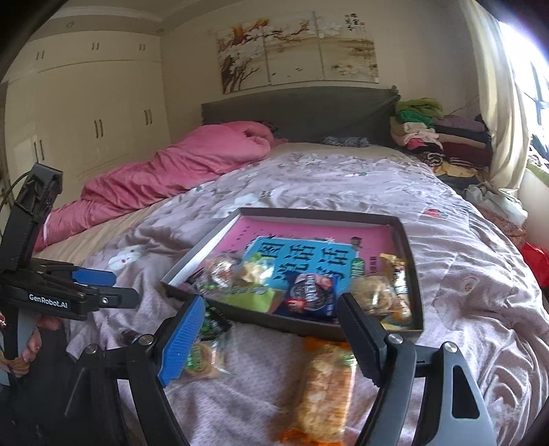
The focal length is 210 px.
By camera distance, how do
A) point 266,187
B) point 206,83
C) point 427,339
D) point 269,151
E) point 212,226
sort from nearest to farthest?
point 427,339 → point 212,226 → point 266,187 → point 269,151 → point 206,83

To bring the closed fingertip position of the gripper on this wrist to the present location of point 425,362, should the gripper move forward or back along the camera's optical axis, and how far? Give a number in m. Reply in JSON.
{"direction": "back", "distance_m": 0.074}

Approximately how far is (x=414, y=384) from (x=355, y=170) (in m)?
0.758

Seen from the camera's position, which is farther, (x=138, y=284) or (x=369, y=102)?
(x=369, y=102)

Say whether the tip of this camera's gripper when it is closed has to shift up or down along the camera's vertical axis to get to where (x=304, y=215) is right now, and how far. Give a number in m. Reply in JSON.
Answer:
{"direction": "up", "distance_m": 0.080}

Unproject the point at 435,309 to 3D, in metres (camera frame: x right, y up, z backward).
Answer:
(0.198, -0.085, -0.187)

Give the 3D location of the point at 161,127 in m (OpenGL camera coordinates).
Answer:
(-1.534, 1.550, -2.315)

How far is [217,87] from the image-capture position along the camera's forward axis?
2.028 meters

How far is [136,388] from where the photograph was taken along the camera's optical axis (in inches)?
1.73

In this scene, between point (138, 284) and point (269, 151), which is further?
point (269, 151)

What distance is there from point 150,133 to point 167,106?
0.522m

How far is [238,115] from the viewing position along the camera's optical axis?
201.5 cm

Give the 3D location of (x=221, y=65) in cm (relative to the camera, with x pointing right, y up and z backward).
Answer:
(-62.0, 213.6, -186.1)

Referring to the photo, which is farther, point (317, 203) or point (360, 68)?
point (360, 68)

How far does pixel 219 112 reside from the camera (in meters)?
2.071

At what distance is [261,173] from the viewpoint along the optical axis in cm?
75.1

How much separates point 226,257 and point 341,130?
195.1cm

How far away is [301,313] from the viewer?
0.629 feet

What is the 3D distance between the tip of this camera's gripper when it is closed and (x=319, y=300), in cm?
8.4

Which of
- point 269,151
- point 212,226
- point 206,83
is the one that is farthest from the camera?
point 206,83

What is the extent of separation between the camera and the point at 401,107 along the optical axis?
50.56 inches

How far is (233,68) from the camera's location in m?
1.857

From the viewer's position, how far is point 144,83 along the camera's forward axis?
5.961 feet

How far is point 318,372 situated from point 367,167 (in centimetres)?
82.5

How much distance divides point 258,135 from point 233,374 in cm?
138.3

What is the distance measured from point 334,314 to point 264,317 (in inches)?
2.55

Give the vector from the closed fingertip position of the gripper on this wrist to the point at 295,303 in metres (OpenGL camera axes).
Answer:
(0.022, -0.026, -0.069)
